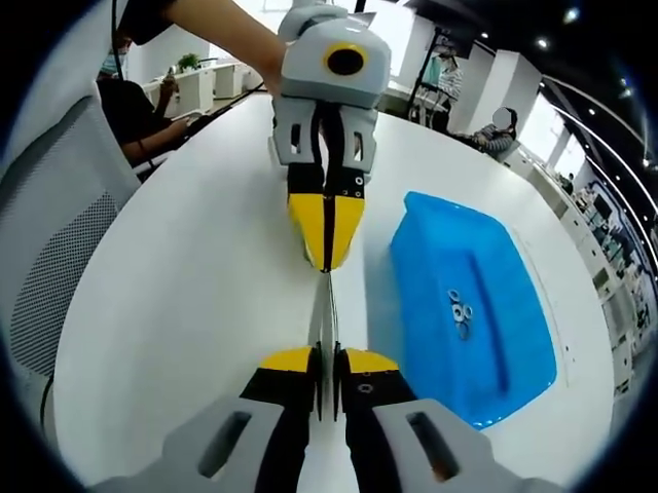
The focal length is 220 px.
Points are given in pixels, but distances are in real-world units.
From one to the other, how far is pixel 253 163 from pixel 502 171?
763 mm

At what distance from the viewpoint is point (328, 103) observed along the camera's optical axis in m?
0.137

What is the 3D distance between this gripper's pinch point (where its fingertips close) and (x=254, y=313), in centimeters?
5.7

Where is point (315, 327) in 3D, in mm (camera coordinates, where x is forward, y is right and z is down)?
(132, -10, 49)

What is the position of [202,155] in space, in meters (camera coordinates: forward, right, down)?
(0.237, -0.174, -0.130)

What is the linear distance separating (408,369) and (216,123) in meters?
0.459

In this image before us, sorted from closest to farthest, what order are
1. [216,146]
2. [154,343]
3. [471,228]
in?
1. [154,343]
2. [471,228]
3. [216,146]

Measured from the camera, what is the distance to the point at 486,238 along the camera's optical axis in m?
0.180

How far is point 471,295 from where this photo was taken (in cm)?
16.9

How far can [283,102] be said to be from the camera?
12.8 centimetres

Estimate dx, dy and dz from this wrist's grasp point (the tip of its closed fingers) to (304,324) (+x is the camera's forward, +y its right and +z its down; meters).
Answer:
(0.007, -0.020, -0.015)

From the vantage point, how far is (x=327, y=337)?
0.129 meters

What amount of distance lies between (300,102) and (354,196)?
0.272ft

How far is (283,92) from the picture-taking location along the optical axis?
0.408ft

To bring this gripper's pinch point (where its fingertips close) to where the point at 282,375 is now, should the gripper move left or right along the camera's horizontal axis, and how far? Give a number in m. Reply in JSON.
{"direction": "left", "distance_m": 0.023}

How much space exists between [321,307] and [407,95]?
211.8 cm

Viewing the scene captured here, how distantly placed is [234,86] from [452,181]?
13.764 feet

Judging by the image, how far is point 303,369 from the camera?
8.1cm

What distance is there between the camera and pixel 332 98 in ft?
0.430

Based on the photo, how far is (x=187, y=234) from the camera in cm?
15.7

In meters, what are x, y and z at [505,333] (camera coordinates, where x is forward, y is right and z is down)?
(0.137, 0.158, 0.074)

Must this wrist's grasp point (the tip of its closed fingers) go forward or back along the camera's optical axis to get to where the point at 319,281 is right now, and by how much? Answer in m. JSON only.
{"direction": "forward", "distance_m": 0.029}

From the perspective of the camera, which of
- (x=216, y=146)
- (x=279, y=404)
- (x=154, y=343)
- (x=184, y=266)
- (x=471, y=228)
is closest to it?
(x=279, y=404)

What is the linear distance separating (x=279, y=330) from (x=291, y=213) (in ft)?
0.239

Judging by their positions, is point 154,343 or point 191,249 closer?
point 154,343

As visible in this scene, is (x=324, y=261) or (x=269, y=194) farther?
(x=269, y=194)

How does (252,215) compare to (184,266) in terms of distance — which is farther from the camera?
(252,215)
